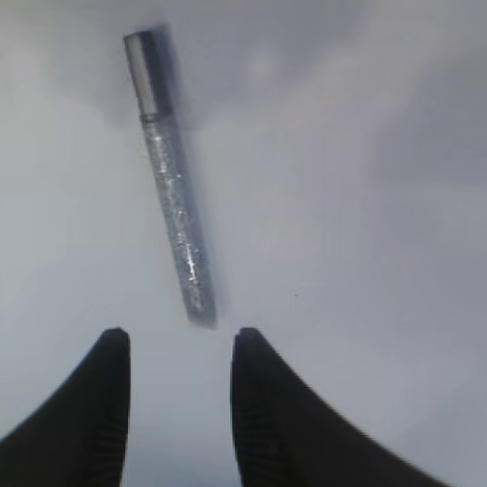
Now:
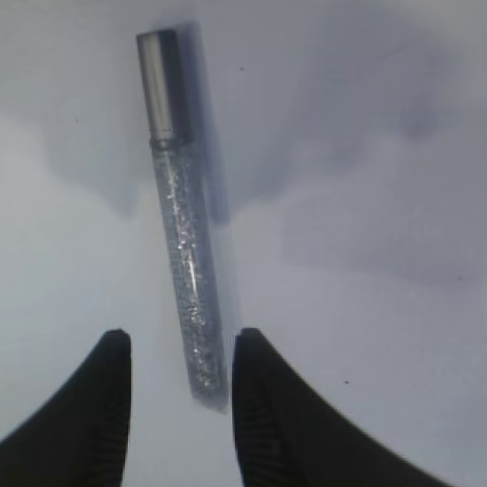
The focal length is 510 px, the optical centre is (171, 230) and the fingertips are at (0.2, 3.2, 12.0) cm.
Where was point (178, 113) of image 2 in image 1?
[160, 98]
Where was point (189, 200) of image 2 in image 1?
[173, 158]
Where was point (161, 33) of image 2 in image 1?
[142, 36]
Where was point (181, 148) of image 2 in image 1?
[163, 119]
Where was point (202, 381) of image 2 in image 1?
[195, 304]
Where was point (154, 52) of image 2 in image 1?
[137, 50]
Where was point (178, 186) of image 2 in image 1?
[163, 150]
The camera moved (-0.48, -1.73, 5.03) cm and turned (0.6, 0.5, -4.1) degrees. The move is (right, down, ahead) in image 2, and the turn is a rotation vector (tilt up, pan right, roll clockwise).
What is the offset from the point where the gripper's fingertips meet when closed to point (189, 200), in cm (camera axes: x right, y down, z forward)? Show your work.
Match in image 1: (173, 158)
Lens distortion: small
Without the rotation = (173, 158) rotated by (-0.6, -0.5, 4.1) degrees = (173, 164)
Disparity in y = 164 − 200 = -36 px
Pixels from centre = 164 − 230 = -66 px
Depth = (focal length × move down − pixels from centre × move ahead) / disparity = (510 × (-1.73) − (-66) × 5.03) / (-36) = (-882.3 − (-331.98)) / (-36) = -550.32 / (-36) = 15.3 cm
Right of the camera = (x − centre x) × depth / focal length = (189 − 171) × 15.3 / 510 = 0.5 cm
Down from the camera = (y − centre y) × depth / focal length = (200 − 230) × 15.3 / 510 = -0.9 cm
From the fingertips = (right, down, depth) − fingertips = (0.5, -0.9, 15.3) − (0.2, 3.2, 12.0) = (0.3, -4.1, 3.3) cm
If I closed now, would that point be between the fingertips? no
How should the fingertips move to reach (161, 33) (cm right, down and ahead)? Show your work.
Match in image 1: (142, 36)
Lens distortion: small
Without the rotation = (142, 36) rotated by (-0.6, -0.5, 4.1) degrees = (151, 40)
Disparity in x = 151 − 161 = -10 px
Pixels from centre = 151 − 171 = -20 px
Depth = (focal length × move right − pixels from centre × move ahead) / disparity = (510 × (-0.48) − (-20) × 5.03) / (-10) = (-244.8 − (-100.6)) / (-10) = -144.2 / (-10) = 14.4 cm
Right of the camera = (x − centre x) × depth / focal length = (161 − 171) × 14.4 / 510 = -0.3 cm
Down from the camera = (y − centre y) × depth / focal length = (33 − 230) × 14.4 / 510 = -5.6 cm
From the fingertips = (right, down, depth) − fingertips = (-0.3, -5.6, 14.4) − (0.2, 3.2, 12.0) = (-0.5, -8.8, 2.4) cm
If I closed now, would that point be between the fingertips? no
